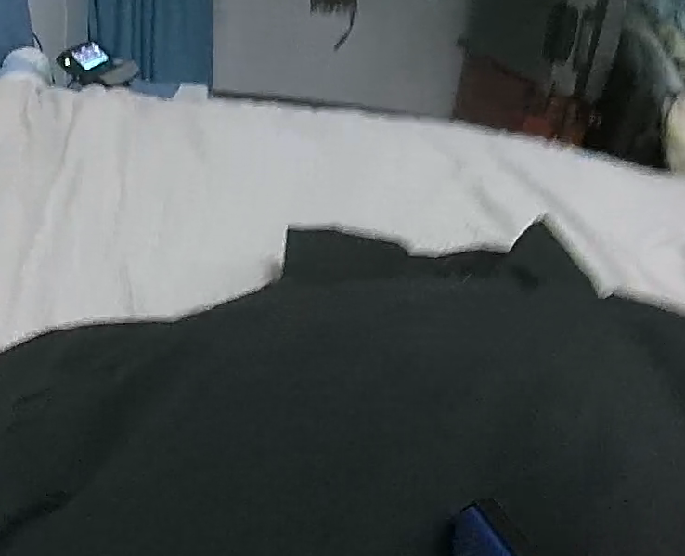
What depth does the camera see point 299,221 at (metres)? 0.48 meters
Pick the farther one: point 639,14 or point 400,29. Point 400,29
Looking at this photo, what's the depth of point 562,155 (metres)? 0.79 meters
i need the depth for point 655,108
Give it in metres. 1.65 meters
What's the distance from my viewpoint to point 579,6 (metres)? 1.51 meters
